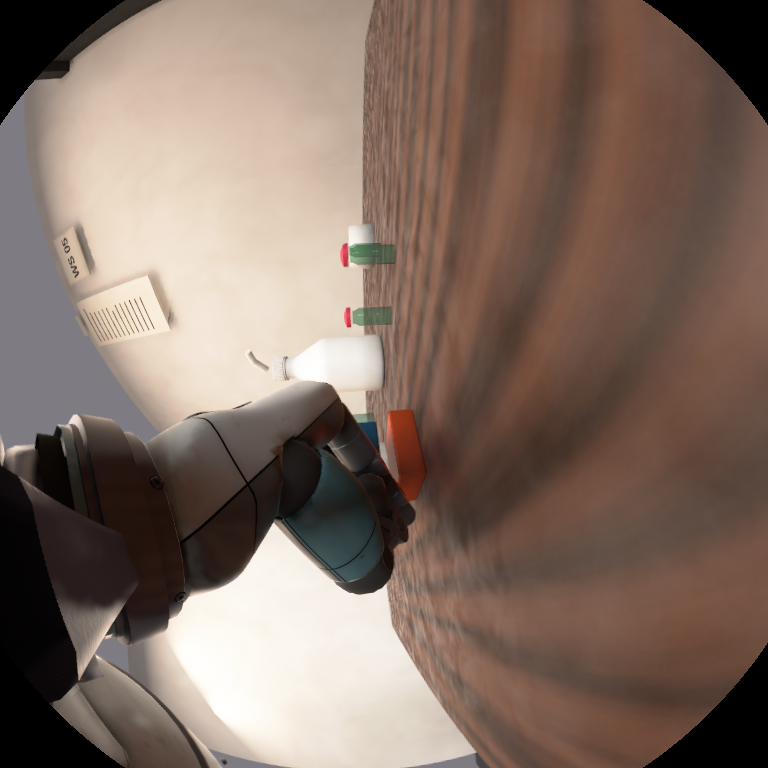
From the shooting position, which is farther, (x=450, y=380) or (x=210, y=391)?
(x=210, y=391)

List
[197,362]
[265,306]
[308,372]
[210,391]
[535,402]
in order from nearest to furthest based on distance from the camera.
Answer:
[535,402], [308,372], [265,306], [197,362], [210,391]

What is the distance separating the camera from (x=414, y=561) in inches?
10.84

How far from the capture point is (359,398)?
182.0cm

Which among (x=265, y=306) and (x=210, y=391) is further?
(x=210, y=391)

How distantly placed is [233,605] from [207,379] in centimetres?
142.9

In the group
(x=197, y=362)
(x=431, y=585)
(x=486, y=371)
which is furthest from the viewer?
(x=197, y=362)

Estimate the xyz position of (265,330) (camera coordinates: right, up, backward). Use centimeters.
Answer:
(-61.5, 27.8, -134.4)

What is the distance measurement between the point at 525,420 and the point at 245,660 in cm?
196.0

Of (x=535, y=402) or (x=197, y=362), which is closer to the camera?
(x=535, y=402)

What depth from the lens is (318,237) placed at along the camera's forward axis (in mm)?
1043

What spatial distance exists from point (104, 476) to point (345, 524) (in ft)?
0.258

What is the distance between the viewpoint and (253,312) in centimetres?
125.5

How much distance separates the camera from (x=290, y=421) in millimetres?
101

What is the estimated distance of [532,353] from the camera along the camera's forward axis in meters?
0.070

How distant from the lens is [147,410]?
164.4 centimetres

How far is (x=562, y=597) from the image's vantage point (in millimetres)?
49

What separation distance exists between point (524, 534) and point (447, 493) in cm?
8.4

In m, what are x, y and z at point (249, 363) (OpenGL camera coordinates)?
(-0.778, 0.119, -1.485)

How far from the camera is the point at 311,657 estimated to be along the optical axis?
38.34 inches

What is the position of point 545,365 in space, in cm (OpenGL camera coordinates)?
(4.2, 0.5, -6.5)

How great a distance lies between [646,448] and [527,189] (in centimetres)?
7.0

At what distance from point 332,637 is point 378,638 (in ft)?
0.838
